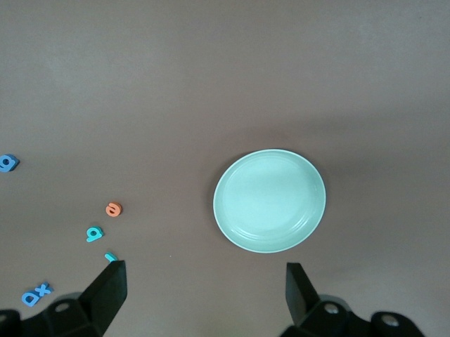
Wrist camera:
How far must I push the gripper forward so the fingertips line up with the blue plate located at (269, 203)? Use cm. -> Roughly 33.2cm ahead of the tips.
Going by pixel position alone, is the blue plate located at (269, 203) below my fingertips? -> No.
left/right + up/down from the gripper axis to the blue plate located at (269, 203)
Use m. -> The gripper should go 0.093m to the right and 0.041m down.
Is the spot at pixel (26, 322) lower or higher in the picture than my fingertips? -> The spot at pixel (26, 322) is lower in the picture.
